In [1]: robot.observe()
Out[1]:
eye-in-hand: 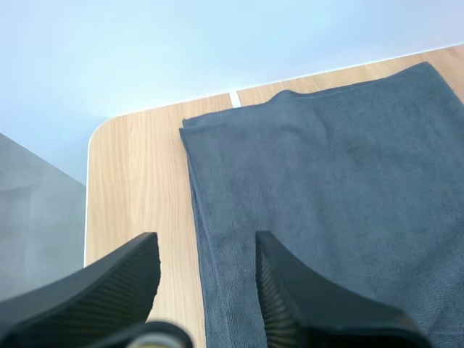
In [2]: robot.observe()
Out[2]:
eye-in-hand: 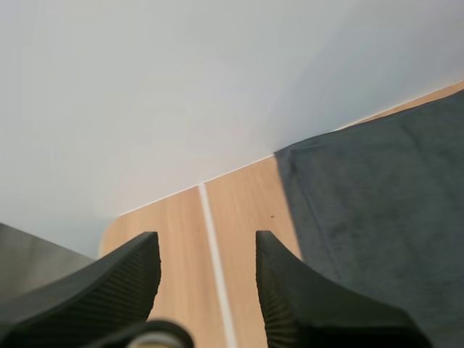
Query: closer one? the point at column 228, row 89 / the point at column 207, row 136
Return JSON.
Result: {"estimate": "point at column 228, row 89"}
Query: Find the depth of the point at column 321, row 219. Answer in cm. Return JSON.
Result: {"estimate_cm": 41.3}
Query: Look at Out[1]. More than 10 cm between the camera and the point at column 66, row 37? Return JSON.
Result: {"estimate": true}
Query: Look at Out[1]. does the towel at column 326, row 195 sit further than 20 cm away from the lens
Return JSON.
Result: {"estimate": true}
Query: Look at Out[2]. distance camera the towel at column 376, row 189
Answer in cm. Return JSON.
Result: {"estimate_cm": 41.6}
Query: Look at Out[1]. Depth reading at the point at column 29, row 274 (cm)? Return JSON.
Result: {"estimate_cm": 102.0}
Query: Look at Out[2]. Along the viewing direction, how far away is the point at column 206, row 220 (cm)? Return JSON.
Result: {"estimate_cm": 46.4}
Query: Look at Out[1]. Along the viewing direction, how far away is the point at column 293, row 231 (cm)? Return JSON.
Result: {"estimate_cm": 29.3}
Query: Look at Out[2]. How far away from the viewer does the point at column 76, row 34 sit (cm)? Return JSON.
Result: {"estimate_cm": 28.4}
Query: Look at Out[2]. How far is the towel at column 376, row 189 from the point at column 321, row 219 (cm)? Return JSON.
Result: {"estimate_cm": 9.5}
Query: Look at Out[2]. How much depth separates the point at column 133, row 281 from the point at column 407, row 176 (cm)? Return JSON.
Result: {"estimate_cm": 32.0}
